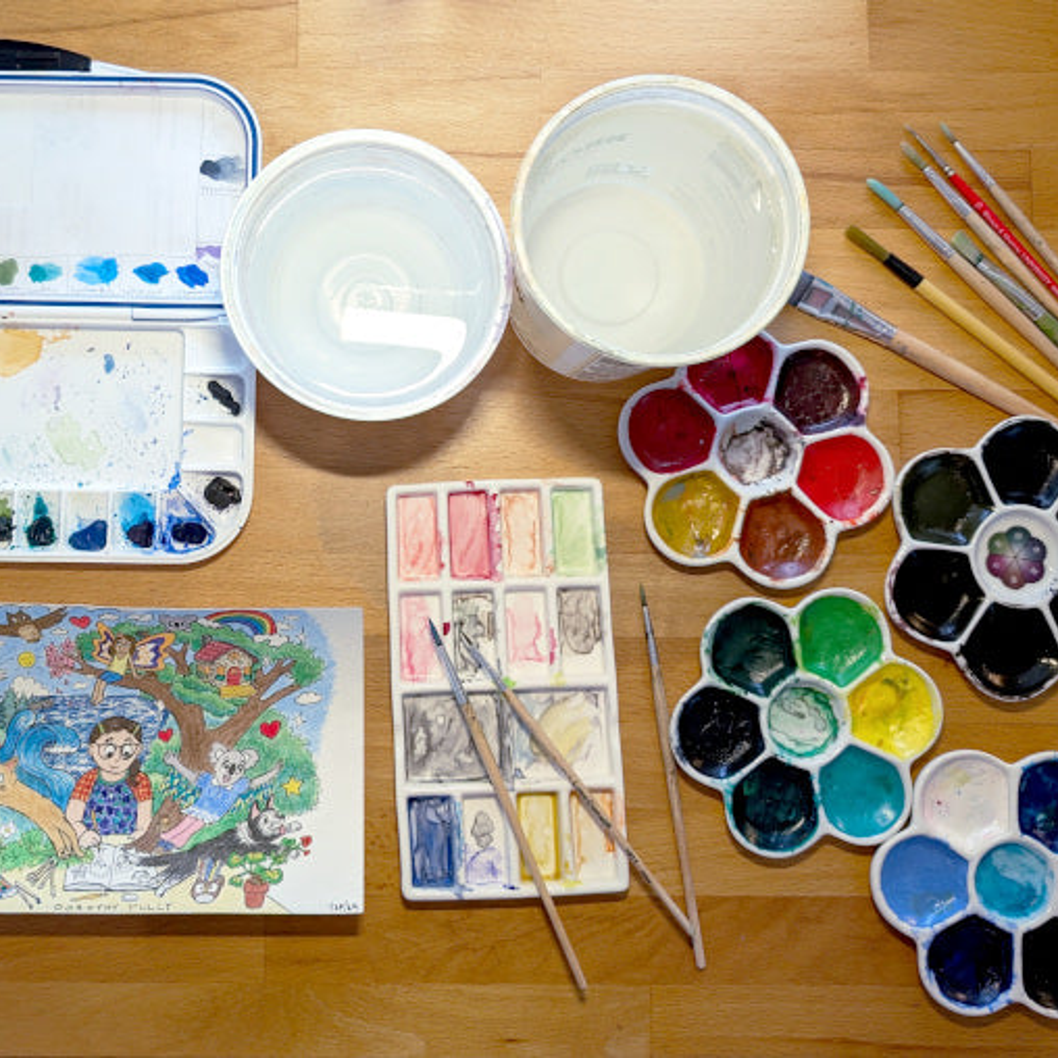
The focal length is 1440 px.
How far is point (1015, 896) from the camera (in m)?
0.68
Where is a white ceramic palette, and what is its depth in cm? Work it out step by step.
Location: (546, 659)
Endpoints: (496, 484), (509, 896)
Size in the image = sqrt((509 - 496)**2 + (896 - 484)**2) = 412 px
True size ~ 19.4 cm
Depth = focal length * true size / size in the image = 1440 * 19.4 / 412 = 67.8 cm
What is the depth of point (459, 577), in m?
0.68
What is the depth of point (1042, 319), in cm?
69.4
